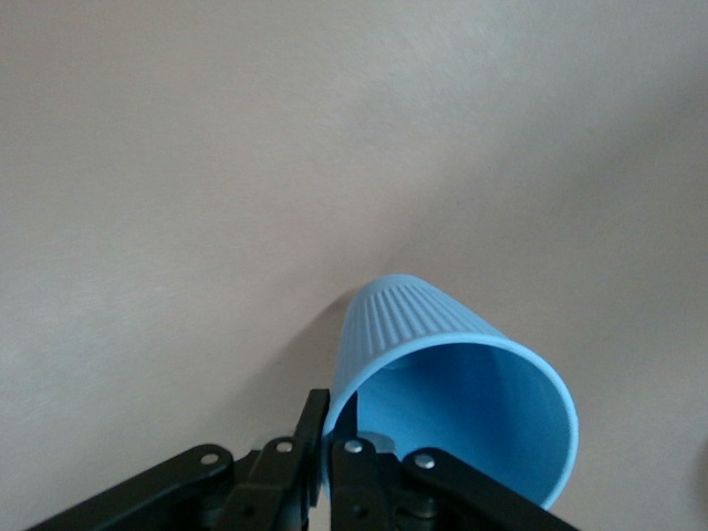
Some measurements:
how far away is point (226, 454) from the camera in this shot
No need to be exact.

114 millimetres

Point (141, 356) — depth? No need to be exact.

246 millimetres

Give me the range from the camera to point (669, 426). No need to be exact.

307 millimetres

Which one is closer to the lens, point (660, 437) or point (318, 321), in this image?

point (318, 321)

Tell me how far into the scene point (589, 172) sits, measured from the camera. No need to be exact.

271 millimetres

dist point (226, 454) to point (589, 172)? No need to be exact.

265 millimetres

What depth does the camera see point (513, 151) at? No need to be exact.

262 millimetres

